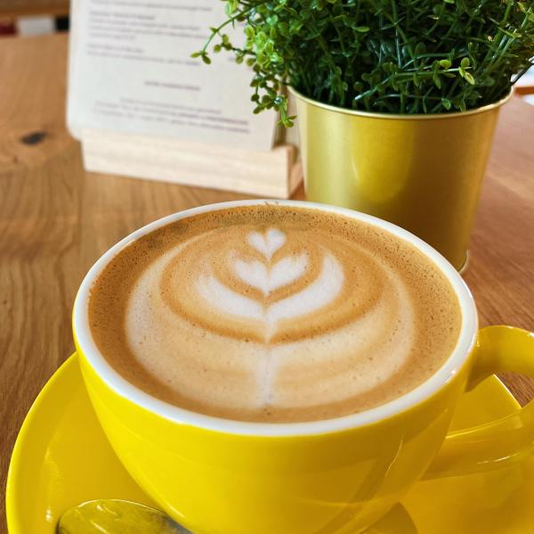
How far does the wooden menu stand at pixel [192, 163] lie from the point of view of this shot in mm? -> 452
how far away is the cup handle at pixel [501, 430] from the wooden menu stand at pixel [192, 163]
Use mm. -> 220
Next: overall length of the white cup interior rim at pixel [279, 428]. Use mm. -> 106
